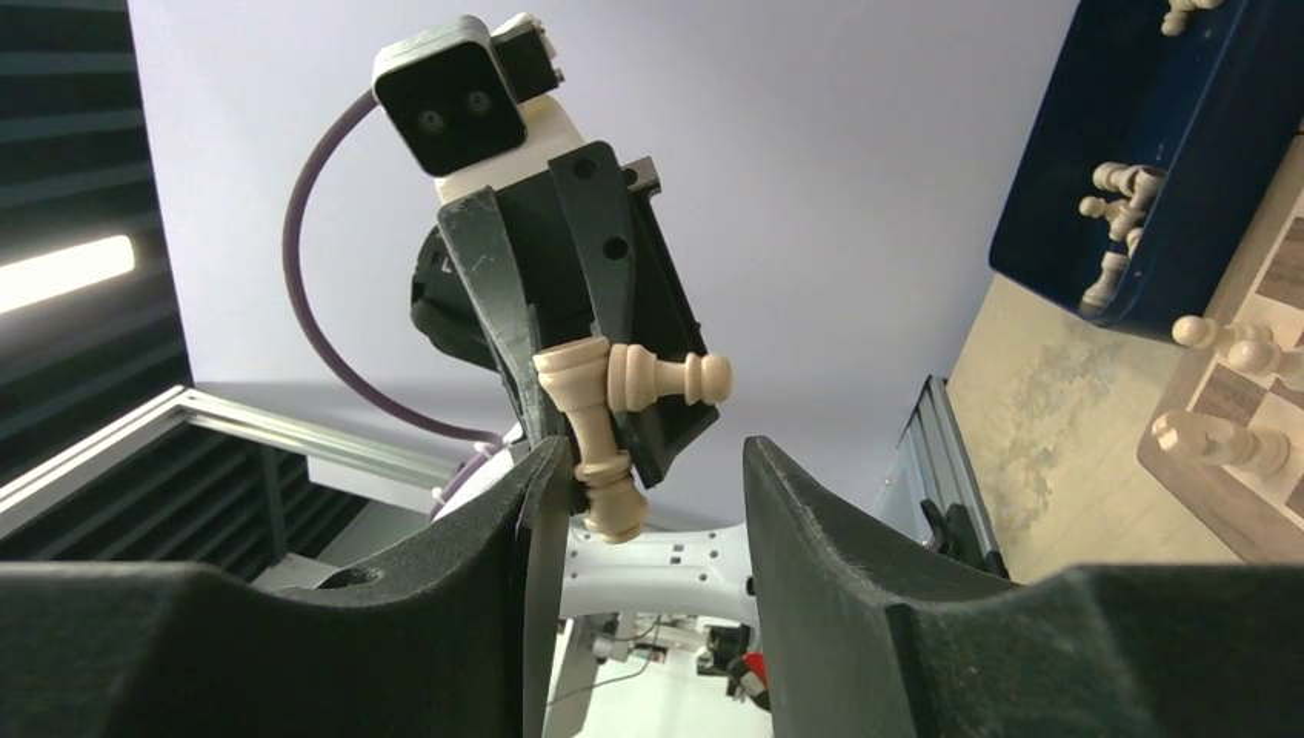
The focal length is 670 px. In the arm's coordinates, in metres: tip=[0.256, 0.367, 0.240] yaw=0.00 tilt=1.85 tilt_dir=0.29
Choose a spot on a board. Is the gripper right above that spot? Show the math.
Board: pixel (1247, 506)
Going straight down, the gripper lands at: (657, 447)
Offset right in the picture ≈ 0.065 m
Offset up in the picture ≈ 0.091 m (measured in the arm's xy plane; from this camera angle, the point appears below the landing spot)
Picture right, in the arm's axes = (cos(yaw), sin(yaw)) = (cos(0.00), sin(0.00)) = (1.000, 0.000)
Picture up, in the arm's axes = (-sin(yaw), cos(yaw)) = (0.000, 1.000)
Move = offset right * picture right + offset up * picture up = 0.065 * (1.000, 0.000) + 0.091 * (0.000, 1.000) = (0.065, 0.091) m
Goal = tip + move = (0.256, 0.367) + (0.065, 0.091) = (0.321, 0.458) m
Distance to move = sqrt(0.065^2 + 0.091^2) = 0.112 m
Lined up (within 0.02 m)? 0.112 >= 0.02, so no
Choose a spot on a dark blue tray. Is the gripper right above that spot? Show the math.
Dark blue tray: pixel (1210, 111)
Going straight down, the gripper lands at: (657, 447)
Offset right in the picture ≈ 0.209 m
Offset up in the picture ≈ 0.054 m
Picture right, in the arm's axes = (cos(yaw), sin(yaw)) = (cos(0.00), sin(0.00)) = (1.000, 0.000)
Picture up, in the arm's axes = (-sin(yaw), cos(yaw)) = (0.000, 1.000)
Move = offset right * picture right + offset up * picture up = 0.209 * (1.000, 0.000) + 0.054 * (0.000, 1.000) = (0.209, 0.054) m
Goal = tip + move = (0.256, 0.367) + (0.209, 0.054) = (0.465, 0.421) m
Distance to move = sqrt(0.209^2 + 0.054^2) = 0.216 m
Lined up (within 0.02 m)? 0.216 >= 0.02, so no
